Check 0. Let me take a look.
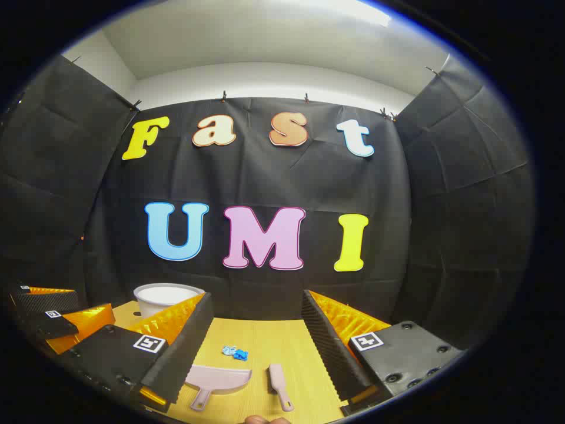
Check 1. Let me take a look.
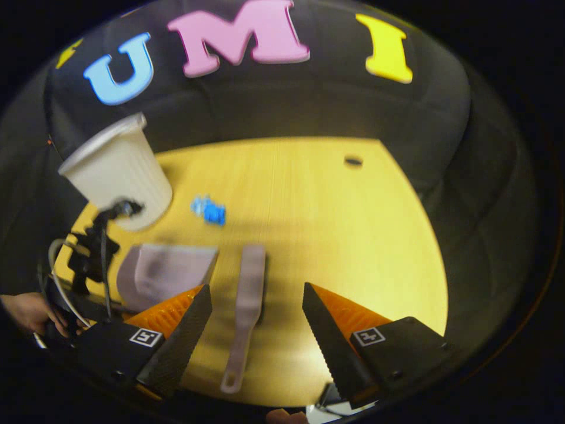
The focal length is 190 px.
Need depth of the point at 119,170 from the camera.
26.1 cm
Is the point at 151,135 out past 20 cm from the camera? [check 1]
yes
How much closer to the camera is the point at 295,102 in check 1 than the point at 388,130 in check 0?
47.9 cm
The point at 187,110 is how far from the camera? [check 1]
46.8 cm
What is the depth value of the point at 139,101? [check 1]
37.7 cm
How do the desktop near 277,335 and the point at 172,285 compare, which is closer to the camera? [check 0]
the point at 172,285
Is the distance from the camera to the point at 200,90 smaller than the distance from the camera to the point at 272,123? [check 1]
yes
